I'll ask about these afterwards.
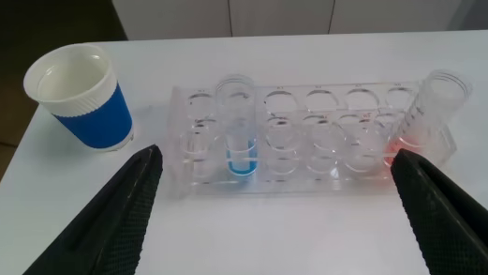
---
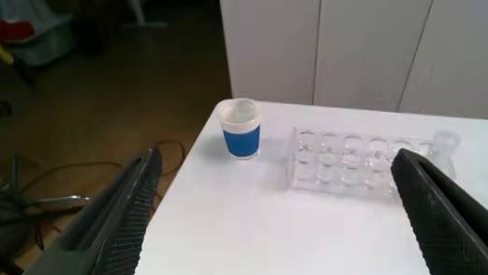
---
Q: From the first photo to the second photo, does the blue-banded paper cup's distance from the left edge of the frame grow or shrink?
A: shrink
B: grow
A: B
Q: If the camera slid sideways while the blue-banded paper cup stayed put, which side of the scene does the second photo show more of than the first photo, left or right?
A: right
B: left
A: B
